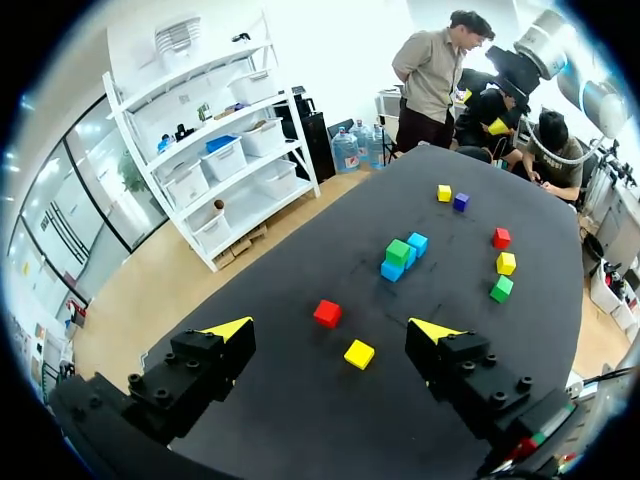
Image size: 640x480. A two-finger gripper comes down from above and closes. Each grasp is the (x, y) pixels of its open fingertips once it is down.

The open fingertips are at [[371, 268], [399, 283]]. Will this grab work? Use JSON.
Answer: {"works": false, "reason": "misses"}

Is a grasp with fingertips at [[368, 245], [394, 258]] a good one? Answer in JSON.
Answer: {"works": false, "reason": "finger_hits_object"}

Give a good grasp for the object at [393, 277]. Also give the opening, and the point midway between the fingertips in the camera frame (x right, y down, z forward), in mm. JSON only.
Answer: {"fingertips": [[383, 255], [408, 270]], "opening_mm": 53, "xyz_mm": [111, 30, 342]}

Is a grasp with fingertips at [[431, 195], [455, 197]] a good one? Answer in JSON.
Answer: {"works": true}

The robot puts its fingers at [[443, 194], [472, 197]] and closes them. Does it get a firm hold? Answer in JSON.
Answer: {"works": false, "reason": "misses"}

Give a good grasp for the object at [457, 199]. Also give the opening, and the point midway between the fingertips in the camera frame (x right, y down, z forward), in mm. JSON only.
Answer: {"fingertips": [[445, 203], [475, 207]], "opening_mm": 82, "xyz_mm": [319, -96, 436]}

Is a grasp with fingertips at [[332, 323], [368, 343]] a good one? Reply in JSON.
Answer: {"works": false, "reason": "finger_hits_object"}

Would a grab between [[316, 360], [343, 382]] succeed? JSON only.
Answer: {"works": false, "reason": "misses"}

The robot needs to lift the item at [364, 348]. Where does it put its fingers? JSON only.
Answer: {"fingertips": [[345, 348], [375, 366]]}

